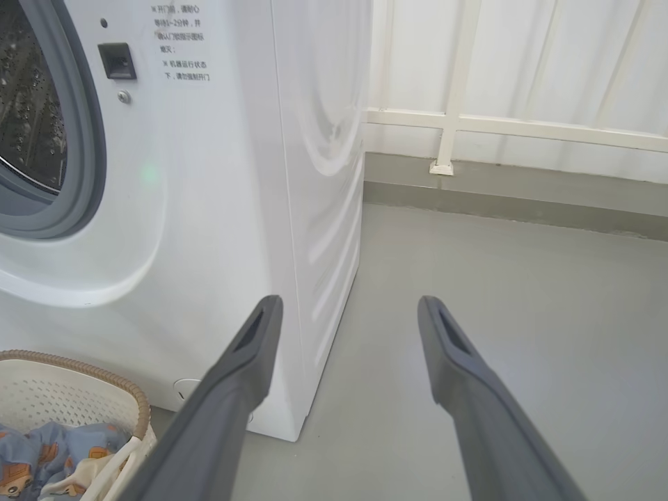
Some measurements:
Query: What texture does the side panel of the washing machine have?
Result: The side panel has raised, curved ridges pressed into it.
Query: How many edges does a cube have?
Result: Twelve edges
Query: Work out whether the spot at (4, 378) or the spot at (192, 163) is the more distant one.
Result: The spot at (4, 378)
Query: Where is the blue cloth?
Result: The blue cloth is in the basket at the lower left.
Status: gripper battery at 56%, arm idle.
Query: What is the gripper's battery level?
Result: The gripper's battery is at 56%.
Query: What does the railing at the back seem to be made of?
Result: The railing seems to be made of painted metal.
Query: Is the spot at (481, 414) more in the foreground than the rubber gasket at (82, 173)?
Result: Yes
